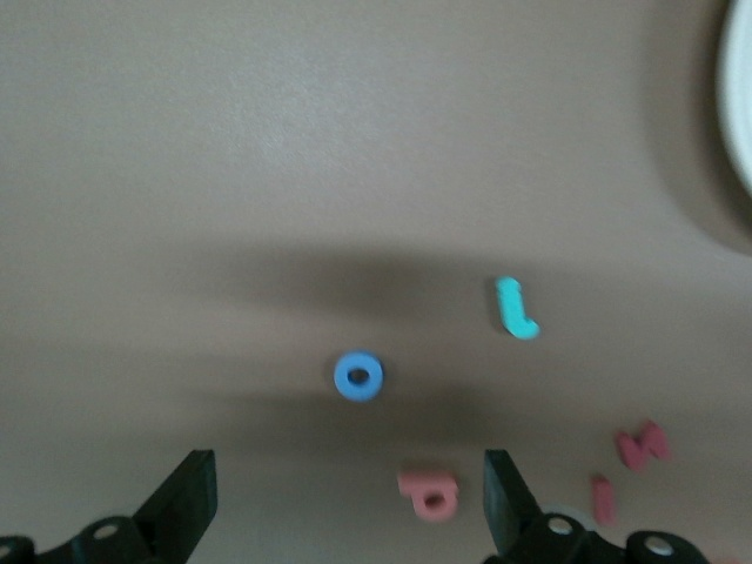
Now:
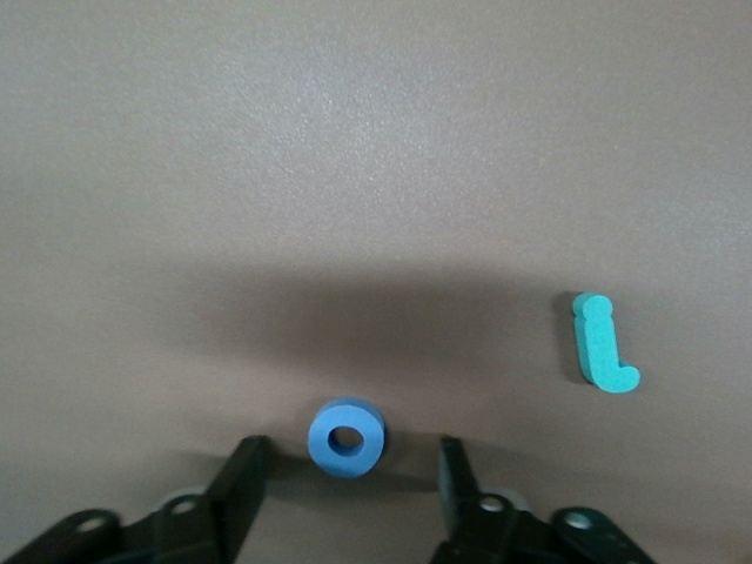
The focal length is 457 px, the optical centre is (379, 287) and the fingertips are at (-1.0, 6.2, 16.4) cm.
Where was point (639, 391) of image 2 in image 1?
[540, 338]
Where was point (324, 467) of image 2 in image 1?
[347, 395]
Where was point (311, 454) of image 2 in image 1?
[338, 388]
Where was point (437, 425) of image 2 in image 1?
[415, 366]
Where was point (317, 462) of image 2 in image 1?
[342, 393]
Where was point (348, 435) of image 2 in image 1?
[359, 374]
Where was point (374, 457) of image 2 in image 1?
[378, 386]
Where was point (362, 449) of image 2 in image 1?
[370, 382]
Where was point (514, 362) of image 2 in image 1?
[460, 321]
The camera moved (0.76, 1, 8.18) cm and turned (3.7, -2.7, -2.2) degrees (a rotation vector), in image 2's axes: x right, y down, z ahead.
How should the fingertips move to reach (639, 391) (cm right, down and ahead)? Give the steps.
Match in image 1: (540, 338)
Lens distortion: small
With the camera's turn undone = (540, 338) rotated by (-3.7, 2.7, 2.2) degrees = (564, 376)
Parallax in x = 564 − 639 = -75 px
Pixels from centre = 564 − 379 = 185 px
Depth = (focal length × move right − pixels from centre × move ahead) / parallax = (457 × 0.76 − 185 × 8.18) / (-75) = (347.32 − 1513.3) / (-75) = -1165.98 / (-75) = 15.5 cm
Right of the camera = (x − centre x) × depth / focal length = (639 − 379) × 15.5 / 457 = 8.8 cm
Down from the camera = (y − centre y) × depth / focal length = (391 − 287) × 15.5 / 457 = 3.5 cm
Offset = (right, down, depth) − fingertips = (8.8, 3.5, 15.5) − (-1.0, 6.2, 16.4) = (9.8, -2.7, -0.9) cm
Between the fingers? no
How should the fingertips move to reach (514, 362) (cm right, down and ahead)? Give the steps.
Match in image 1: (460, 321)
Lens distortion: small
With the camera's turn undone = (460, 321) rotated by (-3.7, 2.7, 2.2) degrees = (481, 355)
Parallax in x = 481 − 514 = -33 px
Pixels from centre = 481 − 379 = 102 px
Depth = (focal length × move right − pixels from centre × move ahead) / parallax = (457 × 0.76 − 102 × 8.18) / (-33) = (347.32 − 834.36) / (-33) = -487.04 / (-33) = 14.8 cm
Right of the camera = (x − centre x) × depth / focal length = (514 − 379) × 14.8 / 457 = 4.4 cm
Down from the camera = (y − centre y) × depth / focal length = (362 − 287) × 14.8 / 457 = 2.4 cm
Offset = (right, down, depth) − fingertips = (4.4, 2.4, 14.8) − (-1.0, 6.2, 16.4) = (5.4, -3.8, -1.6) cm
Between the fingers? no
